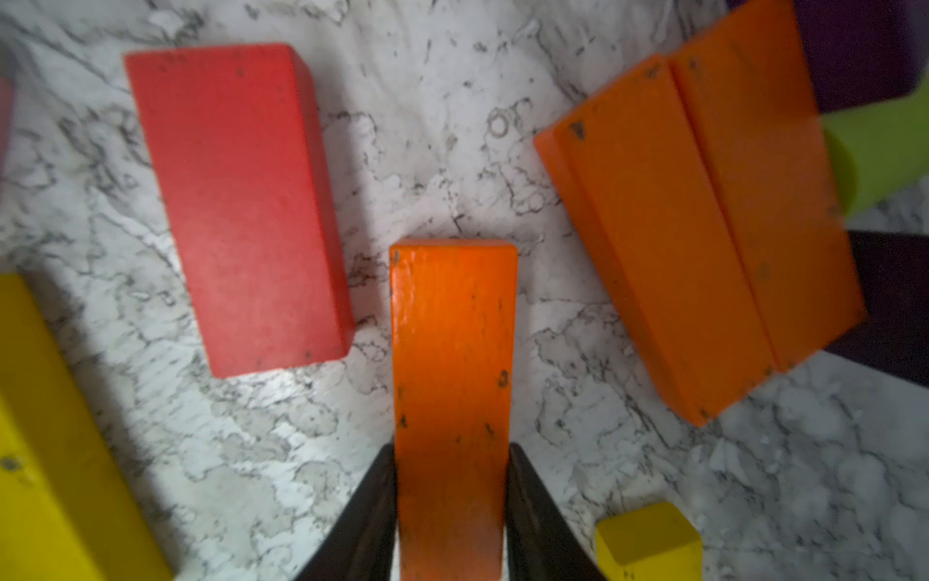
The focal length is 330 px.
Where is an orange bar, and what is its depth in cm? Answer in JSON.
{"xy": [453, 279], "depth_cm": 7.3}
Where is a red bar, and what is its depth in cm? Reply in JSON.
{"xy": [227, 101], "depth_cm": 6.2}
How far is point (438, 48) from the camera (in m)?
0.077
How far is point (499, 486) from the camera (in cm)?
8.3
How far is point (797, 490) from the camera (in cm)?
12.5
